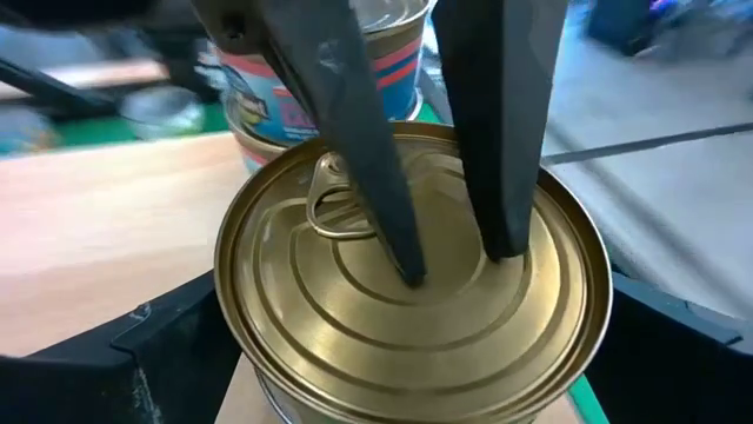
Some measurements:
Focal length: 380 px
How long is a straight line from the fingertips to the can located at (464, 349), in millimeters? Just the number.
38
